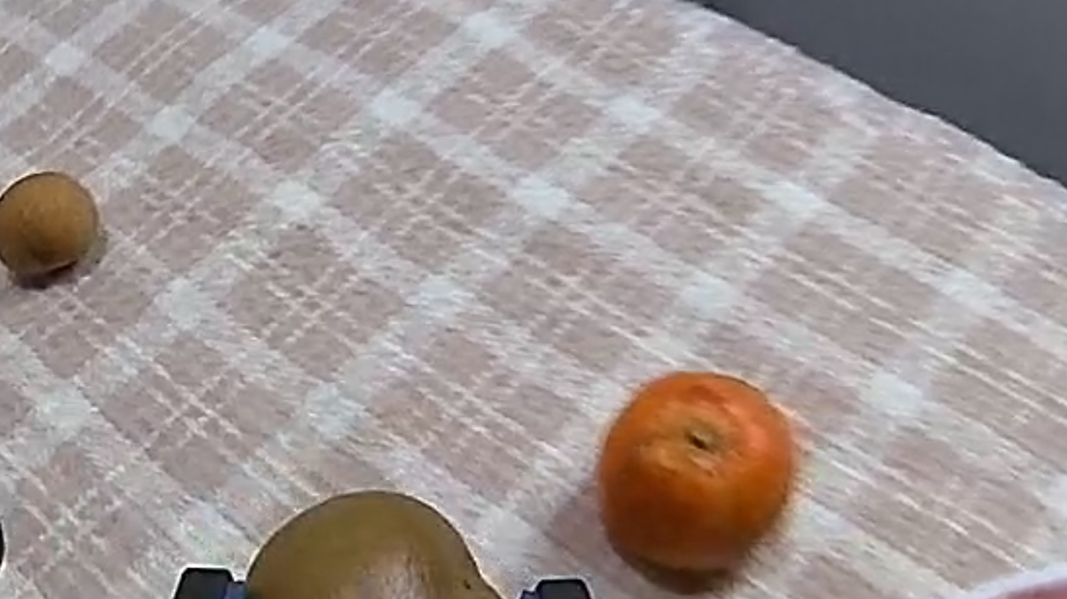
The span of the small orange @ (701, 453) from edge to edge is 37 millimetres.
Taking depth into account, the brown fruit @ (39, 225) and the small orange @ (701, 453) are 165 millimetres apart.
